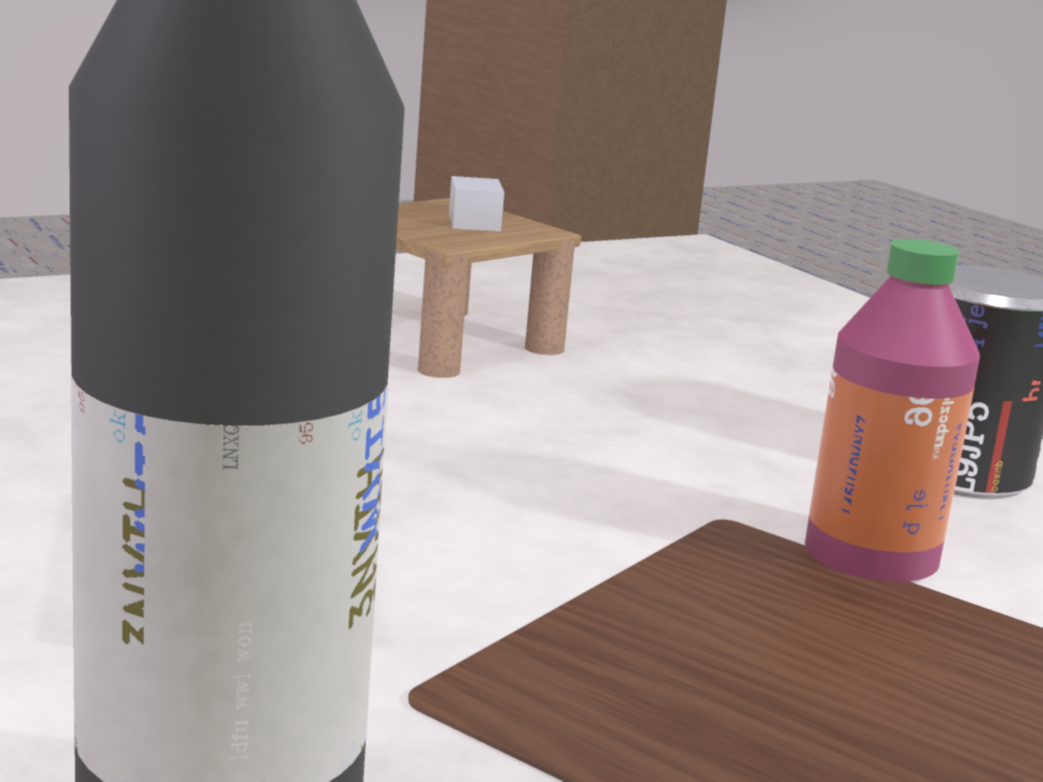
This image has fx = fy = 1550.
Operator: How far off is the bottle at column 894, row 423 from whoever took this picture?
Robot: By my estimate, the bottle at column 894, row 423 is 0.683 meters from the camera.
Operator: How far off is the block at column 476, row 203 from whoever took this picture?
Robot: By my estimate, the block at column 476, row 203 is 0.964 meters from the camera.
Operator: How far off is pixel column 241, row 734 from whoever took this picture?
Robot: By my estimate, pixel column 241, row 734 is 0.429 meters from the camera.
Operator: How far off is pixel column 816, row 214 from whoever took this picture?
Robot: By my estimate, pixel column 816, row 214 is 5.954 meters from the camera.
Operator: How far off is pixel column 431, row 3 from whoever took this picture?
Robot: By my estimate, pixel column 431, row 3 is 3.974 meters from the camera.
Operator: How far off is pixel column 425, row 520 from whoever took this picture?
Robot: By my estimate, pixel column 425, row 520 is 0.733 meters from the camera.
